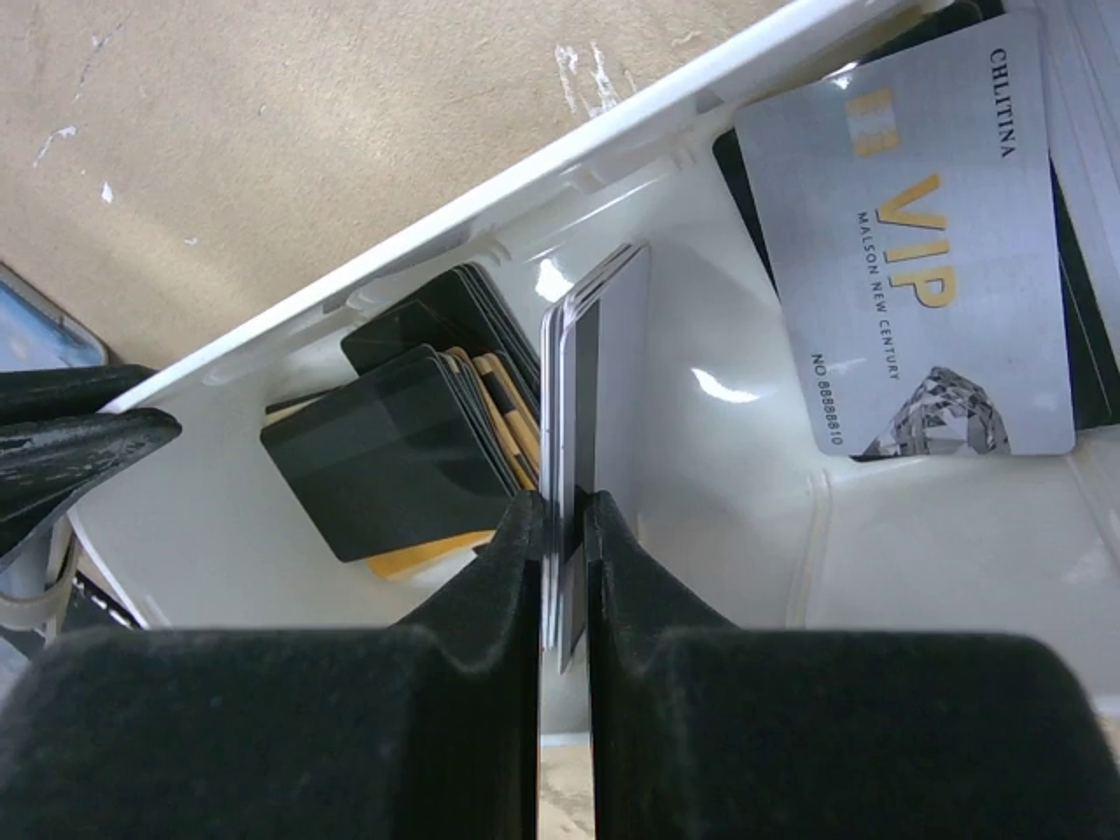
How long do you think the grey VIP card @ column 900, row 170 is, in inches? Best guess, 3.5in.
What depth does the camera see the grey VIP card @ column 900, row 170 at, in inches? Maybe 5.7in.
